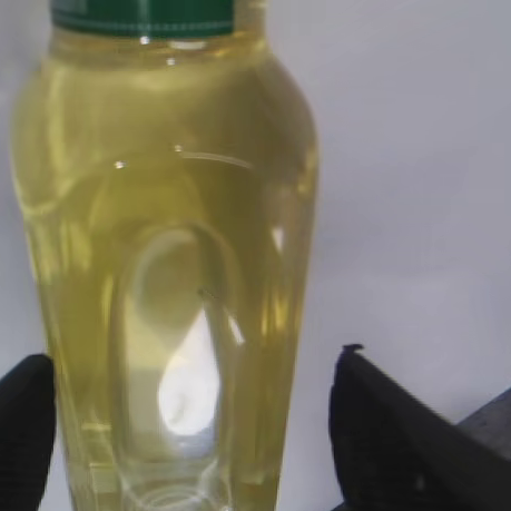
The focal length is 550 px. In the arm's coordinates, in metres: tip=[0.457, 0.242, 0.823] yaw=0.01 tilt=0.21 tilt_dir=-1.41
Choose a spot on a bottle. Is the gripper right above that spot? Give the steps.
Bottle: pixel (165, 149)
Where the gripper would land: (187, 265)
Gap right in the picture ≈ -0.006 m
Gap up in the picture ≈ 0.034 m
Picture right, in the arm's axes = (cos(yaw), sin(yaw)) = (cos(0.01), sin(0.01)) = (1.000, 0.010)
Picture up, in the arm's axes = (-sin(yaw), cos(yaw)) = (-0.010, 1.000)
Move = gap right × picture right + gap up × picture up = -0.006 × (1.000, 0.010) + 0.034 × (-0.010, 1.000) = (-0.006, 0.034) m
New position = tip + move = (0.457, 0.242) + (-0.006, 0.034) = (0.451, 0.276) m
Distance to move = √((-0.006)² + 0.034²) = 0.035 m
Lined up (within 0.02 m)? 0.035 ≥ 0.02, so no
